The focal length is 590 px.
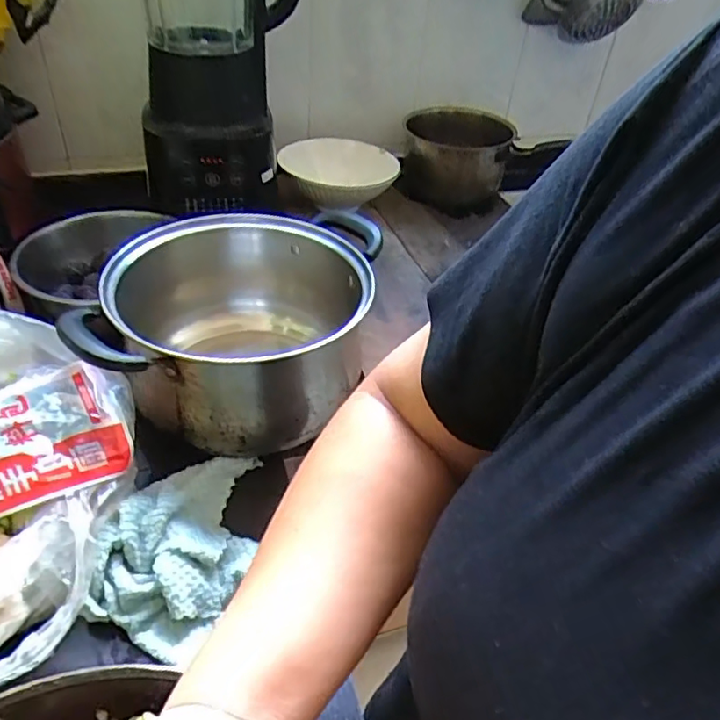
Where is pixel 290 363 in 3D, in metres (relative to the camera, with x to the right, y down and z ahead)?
(-0.059, 0.003, 0.499)

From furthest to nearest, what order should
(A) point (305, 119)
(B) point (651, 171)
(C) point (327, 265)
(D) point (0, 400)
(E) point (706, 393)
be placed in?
1. (A) point (305, 119)
2. (C) point (327, 265)
3. (D) point (0, 400)
4. (B) point (651, 171)
5. (E) point (706, 393)

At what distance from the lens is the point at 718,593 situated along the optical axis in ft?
0.513

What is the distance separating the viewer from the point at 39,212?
0.721 m

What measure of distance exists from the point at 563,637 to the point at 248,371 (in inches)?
14.09

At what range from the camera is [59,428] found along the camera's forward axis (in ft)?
1.538

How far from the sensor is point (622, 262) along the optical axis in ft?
0.677

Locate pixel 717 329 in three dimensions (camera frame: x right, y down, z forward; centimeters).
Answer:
(10.9, -0.9, 17.8)

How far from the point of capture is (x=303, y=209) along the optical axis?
906 millimetres

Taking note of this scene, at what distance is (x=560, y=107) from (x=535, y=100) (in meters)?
0.089

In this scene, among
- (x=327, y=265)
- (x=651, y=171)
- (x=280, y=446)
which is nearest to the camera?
(x=651, y=171)

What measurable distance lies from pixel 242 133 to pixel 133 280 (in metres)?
0.281

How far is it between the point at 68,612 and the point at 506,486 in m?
0.334

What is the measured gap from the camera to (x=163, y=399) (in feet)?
1.729

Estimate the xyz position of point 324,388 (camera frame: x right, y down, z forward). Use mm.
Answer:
(-33, 26, 544)

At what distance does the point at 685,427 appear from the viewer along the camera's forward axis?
0.572 ft

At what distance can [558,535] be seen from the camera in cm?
19.2

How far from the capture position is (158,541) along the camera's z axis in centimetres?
46.2

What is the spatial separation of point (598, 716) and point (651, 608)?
0.034 meters

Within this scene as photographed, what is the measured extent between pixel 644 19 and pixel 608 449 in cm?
125.3

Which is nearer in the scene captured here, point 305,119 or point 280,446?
point 280,446

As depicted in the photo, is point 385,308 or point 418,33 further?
point 418,33

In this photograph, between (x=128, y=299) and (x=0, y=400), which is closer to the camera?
(x=0, y=400)
